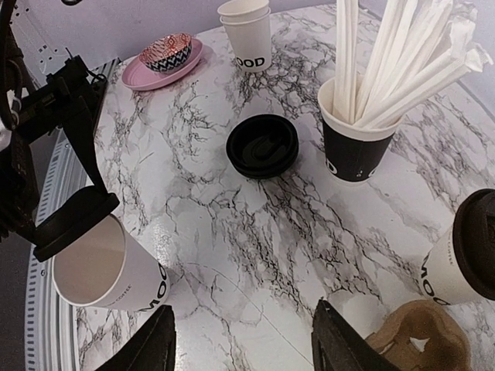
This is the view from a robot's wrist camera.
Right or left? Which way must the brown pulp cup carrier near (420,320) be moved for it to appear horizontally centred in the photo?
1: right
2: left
2: left
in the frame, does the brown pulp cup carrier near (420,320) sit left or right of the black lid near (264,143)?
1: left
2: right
2: right
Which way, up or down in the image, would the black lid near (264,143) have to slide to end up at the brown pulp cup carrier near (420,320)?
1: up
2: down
2: down
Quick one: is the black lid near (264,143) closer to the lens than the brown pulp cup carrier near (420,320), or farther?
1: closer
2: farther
2: farther
